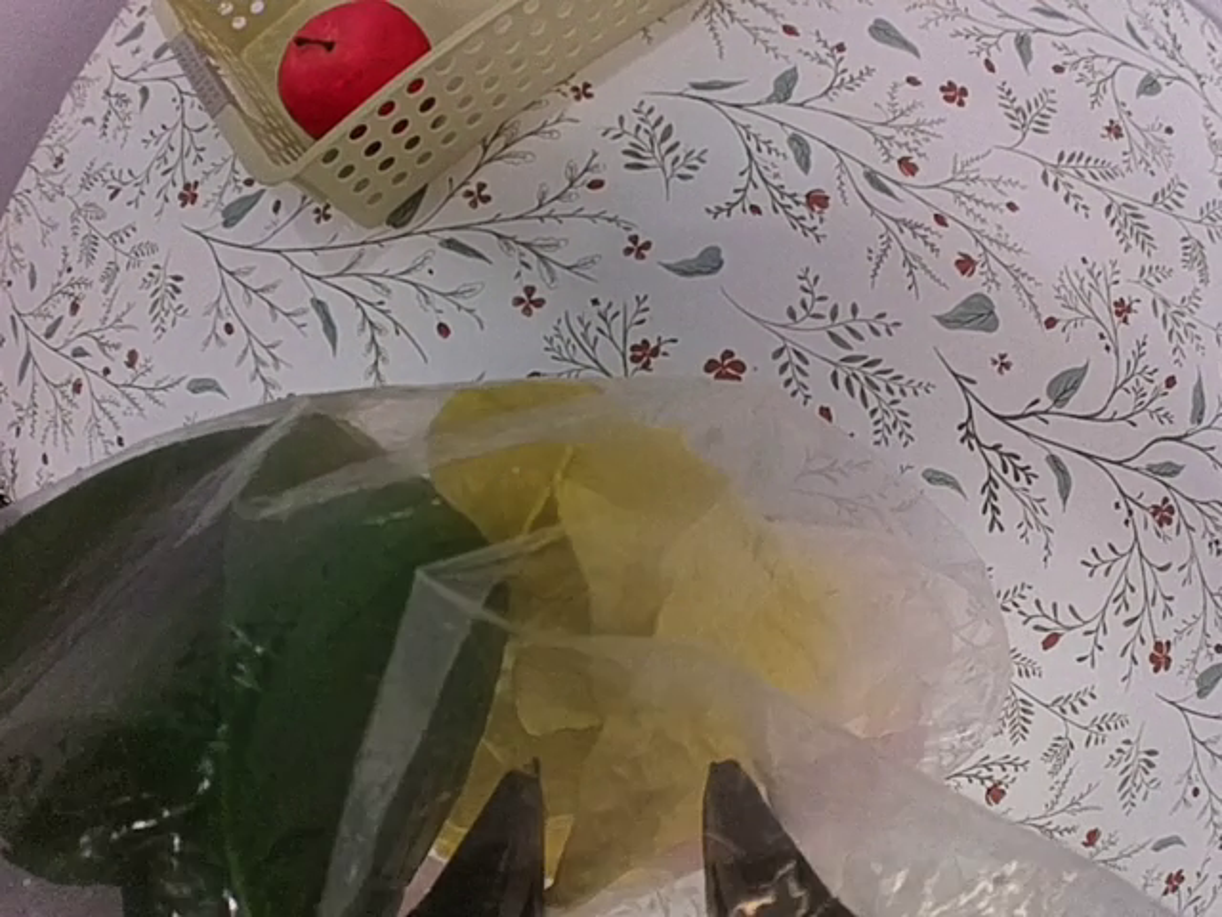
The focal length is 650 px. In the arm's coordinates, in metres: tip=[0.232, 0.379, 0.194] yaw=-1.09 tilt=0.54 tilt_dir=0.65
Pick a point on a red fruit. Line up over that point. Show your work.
Red fruit: pixel (363, 42)
Going straight down, the gripper lands at: (663, 613)
Offset right in the image ≈ -0.118 m
Offset up in the image ≈ 0.249 m
Image right, in the arm's axes = (cos(yaw), sin(yaw)) = (cos(-1.09), sin(-1.09)) = (0.462, -0.887)
Image up, in the arm's axes = (-sin(yaw), cos(yaw)) = (0.887, 0.462)
Move = offset right × image right + offset up × image up = -0.118 × (0.462, -0.887) + 0.249 × (0.887, 0.462) = (0.166, 0.220) m
Goal = tip + move = (0.232, 0.379) + (0.166, 0.220) = (0.398, 0.599) m
Distance to move = √(0.166² + 0.220²) = 0.276 m
Already lined up (within 0.02 m)? 0.276 ≥ 0.02, so no
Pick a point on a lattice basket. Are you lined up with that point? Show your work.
Lattice basket: pixel (503, 52)
Going straight down, the gripper lands at: (663, 613)
Offset right in the image ≈ -0.056 m
Offset up in the image ≈ 0.238 m
Image right, in the arm's axes = (cos(yaw), sin(yaw)) = (cos(-1.09), sin(-1.09)) = (0.462, -0.887)
Image up, in the arm's axes = (-sin(yaw), cos(yaw)) = (0.887, 0.462)
Move = offset right × image right + offset up × image up = -0.056 × (0.462, -0.887) + 0.238 × (0.887, 0.462) = (0.185, 0.160) m
Goal = tip + move = (0.232, 0.379) + (0.185, 0.160) = (0.417, 0.539) m
Distance to move = √(0.185² + 0.160²) = 0.245 m
Lined up (within 0.02 m)? 0.245 ≥ 0.02, so no
